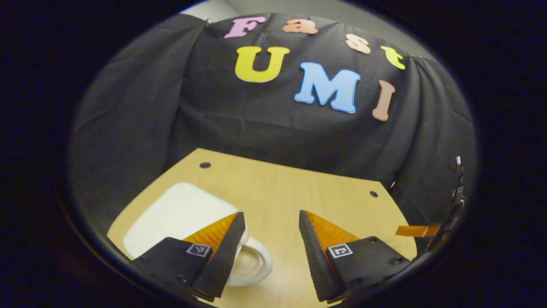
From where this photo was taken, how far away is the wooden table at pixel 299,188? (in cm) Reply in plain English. The estimated depth of the wooden table at pixel 299,188 from the camera is 55.1 centimetres.
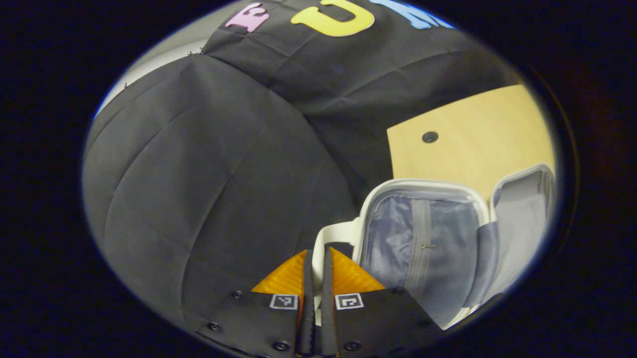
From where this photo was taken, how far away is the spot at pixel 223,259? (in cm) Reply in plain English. The estimated depth of the spot at pixel 223,259 from the camera is 38.0 centimetres.
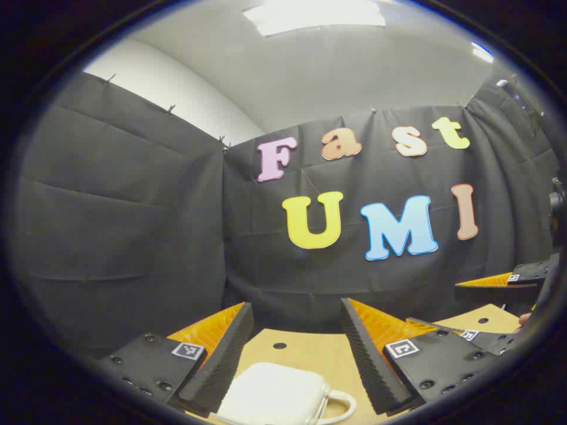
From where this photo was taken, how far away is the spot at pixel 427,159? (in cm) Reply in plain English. The estimated depth of the spot at pixel 427,159 from the camera is 91.0 centimetres.
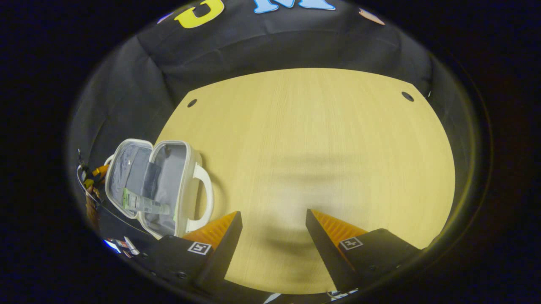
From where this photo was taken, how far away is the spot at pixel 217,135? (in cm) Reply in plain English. The estimated depth of the spot at pixel 217,135 from the camera is 34.6 centimetres.
